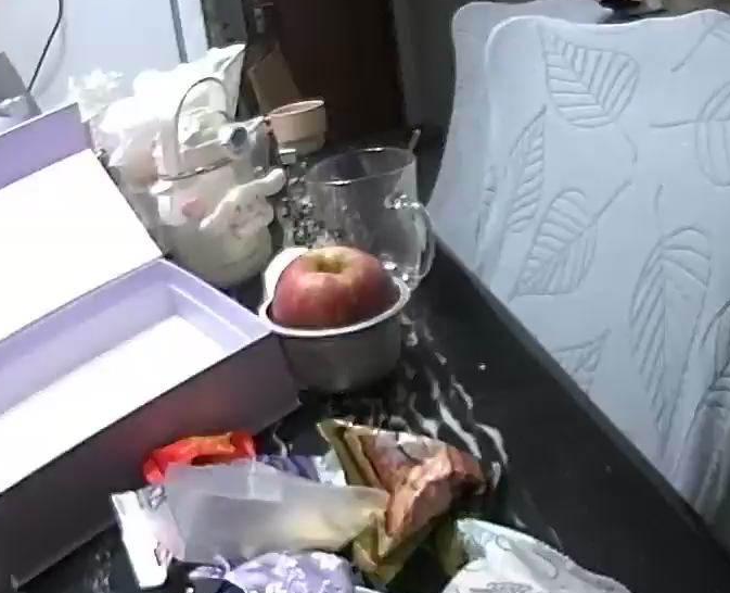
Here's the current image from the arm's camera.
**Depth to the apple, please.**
15.7 inches

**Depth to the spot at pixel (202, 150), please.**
22.4 inches

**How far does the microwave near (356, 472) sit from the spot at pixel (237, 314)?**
No microwave in this image

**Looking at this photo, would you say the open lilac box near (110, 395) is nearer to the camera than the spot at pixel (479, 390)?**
No

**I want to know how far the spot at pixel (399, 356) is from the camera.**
18.3 inches

